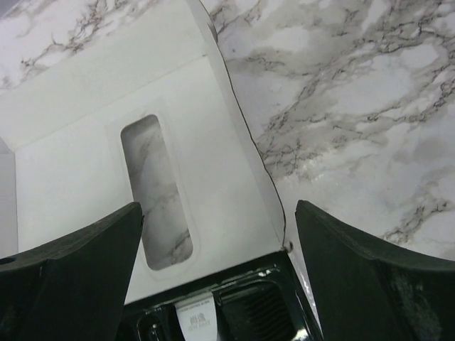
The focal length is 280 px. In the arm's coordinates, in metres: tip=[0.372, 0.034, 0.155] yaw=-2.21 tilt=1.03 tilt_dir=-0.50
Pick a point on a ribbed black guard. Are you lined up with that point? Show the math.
Ribbed black guard: at (259, 312)
Going straight down, the gripper lands at: (248, 210)
Offset right in the image ≈ 0.009 m
Offset up in the image ≈ -0.082 m
Image right, in the arm's axes = (cos(yaw), sin(yaw)) = (cos(-2.21), sin(-2.21)) = (-0.597, -0.803)
Image up, in the arm's axes = (-sin(yaw), cos(yaw)) = (0.803, -0.597)
Move = offset right × image right + offset up × image up = 0.009 × (-0.597, -0.803) + (-0.082) × (0.803, -0.597) = (-0.071, 0.042) m
Goal = tip + move = (0.372, 0.034) + (-0.071, 0.042) = (0.301, 0.076) m
Distance to move = √((-0.071)² + 0.042²) = 0.082 m
Lined up (within 0.02 m)? 0.082 ≥ 0.02, so no
